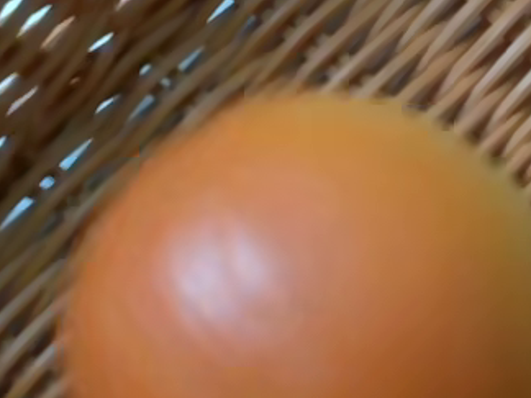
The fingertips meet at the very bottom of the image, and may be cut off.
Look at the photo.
which direction should the robot hand go, and how much, to face the orange at 315,312 straight on
Measure in cm. Answer: left by 0.8 centimetres / up by 1.1 centimetres
How far does the camera sit from the orange at 315,312 (cm)? Answer: approximately 11.5 centimetres
